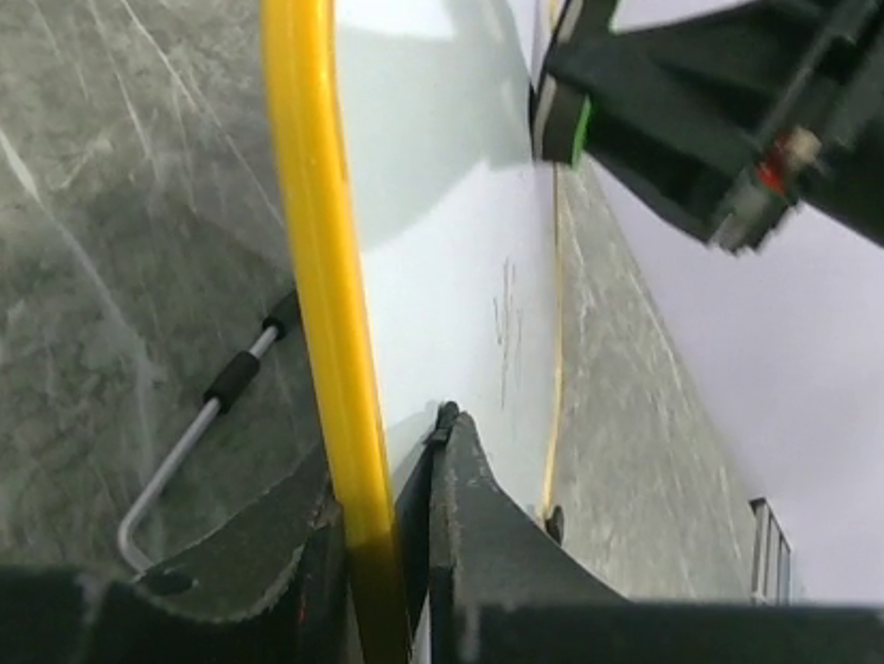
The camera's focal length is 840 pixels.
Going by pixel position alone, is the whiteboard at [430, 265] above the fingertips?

yes

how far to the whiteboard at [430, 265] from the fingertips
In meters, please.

0.036

